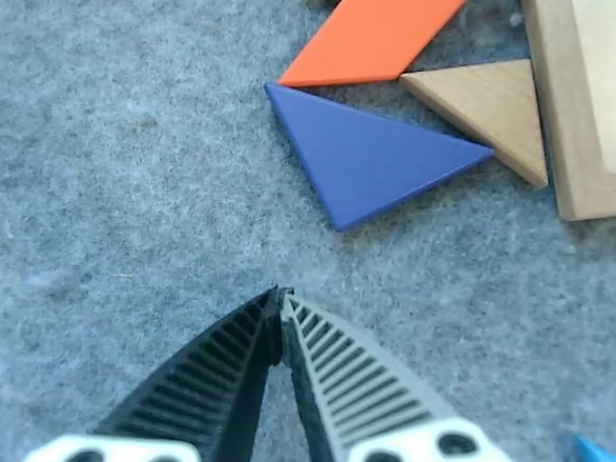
Q1. From the camera, how far is the dark blue triangle at (377,158), in inches? Just the number.
A1. 5.0

Q2. Give me the depth of the plain wooden triangle at (491,105). Answer in inches. Just the number.
A2. 4.9

Q3. Say the depth of the spot at pixel (584,314). Answer in inches. Just the number.
A3. 4.9

Q4. Based on this photo, what's the distance between the dark blue triangle at (377,158) and the plain wooden triangle at (491,105), in inches? Just the number.
A4. 1.3

Q5. What distance separates the spot at pixel (193,86) from the camera, in inches? Just the number.
A5. 5.6

